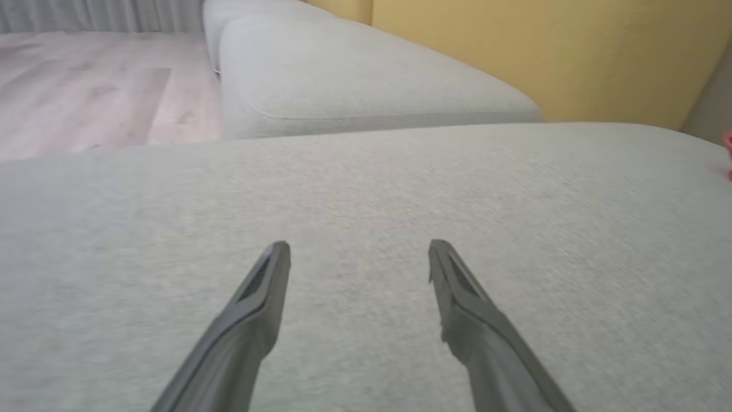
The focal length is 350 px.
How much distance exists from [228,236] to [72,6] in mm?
3680

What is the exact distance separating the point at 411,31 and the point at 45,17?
313.8 centimetres

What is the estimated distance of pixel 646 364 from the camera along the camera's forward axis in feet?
0.47

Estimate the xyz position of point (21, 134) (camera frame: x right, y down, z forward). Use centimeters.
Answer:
(-115.9, -24.4, 112.2)

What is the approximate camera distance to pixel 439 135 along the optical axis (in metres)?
0.36

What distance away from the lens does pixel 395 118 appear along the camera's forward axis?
1.801ft

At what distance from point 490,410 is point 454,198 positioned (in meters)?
0.18

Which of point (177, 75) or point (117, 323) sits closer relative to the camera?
point (117, 323)

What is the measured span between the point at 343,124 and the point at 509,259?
0.38m

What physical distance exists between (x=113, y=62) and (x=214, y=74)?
2.121 feet

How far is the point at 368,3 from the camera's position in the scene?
4.989ft

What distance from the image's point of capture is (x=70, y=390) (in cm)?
11.1

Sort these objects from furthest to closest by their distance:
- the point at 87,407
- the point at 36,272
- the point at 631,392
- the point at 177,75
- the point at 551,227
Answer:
the point at 177,75
the point at 551,227
the point at 36,272
the point at 631,392
the point at 87,407

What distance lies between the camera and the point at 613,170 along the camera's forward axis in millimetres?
306

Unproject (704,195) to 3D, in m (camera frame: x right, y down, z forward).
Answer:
(0.278, -0.009, 0.285)

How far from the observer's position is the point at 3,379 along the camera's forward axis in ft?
0.36

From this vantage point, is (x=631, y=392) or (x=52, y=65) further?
(x=52, y=65)

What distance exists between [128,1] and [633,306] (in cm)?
372.1

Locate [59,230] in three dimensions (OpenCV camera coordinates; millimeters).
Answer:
(-165, 13, 180)

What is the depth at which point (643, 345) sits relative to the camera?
0.491 feet

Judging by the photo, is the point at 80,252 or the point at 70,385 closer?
the point at 70,385

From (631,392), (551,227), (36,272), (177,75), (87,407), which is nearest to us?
(87,407)

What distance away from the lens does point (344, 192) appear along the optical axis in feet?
0.76
